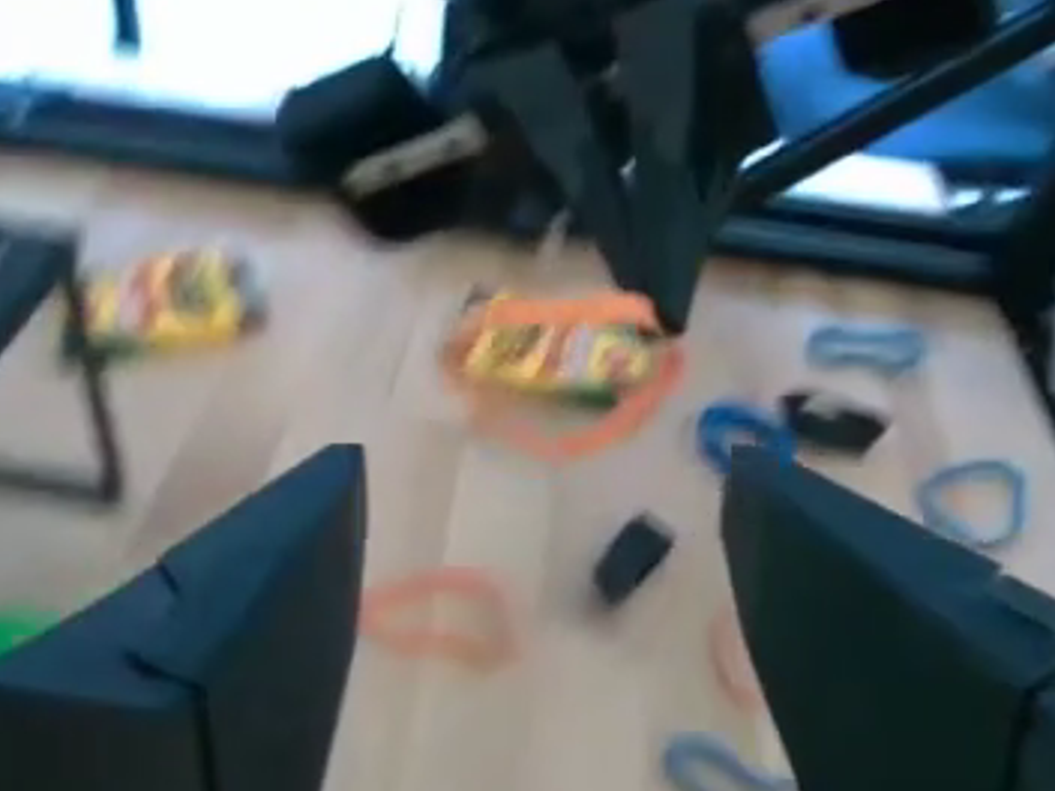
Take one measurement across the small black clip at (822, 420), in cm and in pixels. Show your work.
Physical size ≈ 5.3 cm
Opposite edges: (781, 410), (880, 434)
Size in pixels = sqrt((880 - 781)^2 + (434 - 410)^2) = 102 px
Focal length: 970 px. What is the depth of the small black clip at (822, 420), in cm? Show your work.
Distance = focal length * physical size / size in pixels = 970 * 5.3 / 102 = 50.4 cm
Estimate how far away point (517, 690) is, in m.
0.403
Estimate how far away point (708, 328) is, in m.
0.603
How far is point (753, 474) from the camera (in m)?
0.098
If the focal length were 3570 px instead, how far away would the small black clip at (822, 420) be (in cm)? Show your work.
Distance = focal length * physical size / size in pixels = 3570 * 5.3 / 102 = 185.5 cm
